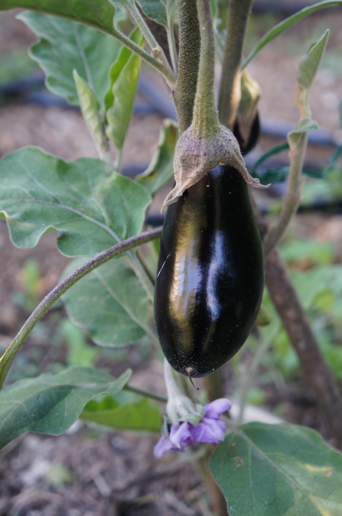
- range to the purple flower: 42.3 centimetres
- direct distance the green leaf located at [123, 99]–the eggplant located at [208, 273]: 19.0 centimetres
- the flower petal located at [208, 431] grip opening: 1.7 centimetres
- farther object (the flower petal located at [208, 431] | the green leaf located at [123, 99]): the green leaf
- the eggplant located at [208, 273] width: 6.3 centimetres
